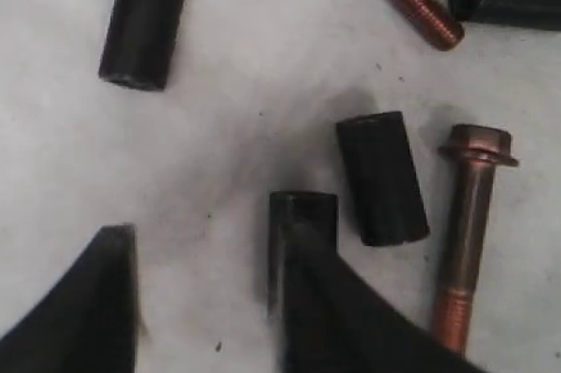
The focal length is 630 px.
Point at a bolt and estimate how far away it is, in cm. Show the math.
Pixel: (478, 149)
Edge pixels: (432, 323), (487, 129)
Size in the image = √((487 - 432)² + (323 - 129)²) = 202 px
Physical size ≈ 5.3 cm
Depth = focal length · physical size / size in the image = 630 · 5.3 / 202 = 16.5 cm
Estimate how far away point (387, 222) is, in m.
0.150
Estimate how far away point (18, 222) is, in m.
0.154
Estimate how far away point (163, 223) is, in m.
0.160
